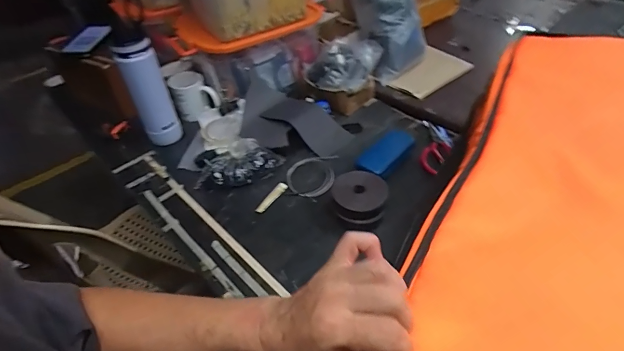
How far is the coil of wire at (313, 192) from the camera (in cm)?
74.9
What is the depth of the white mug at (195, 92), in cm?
91.9
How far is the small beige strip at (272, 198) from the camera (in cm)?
72.0
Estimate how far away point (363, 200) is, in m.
0.633
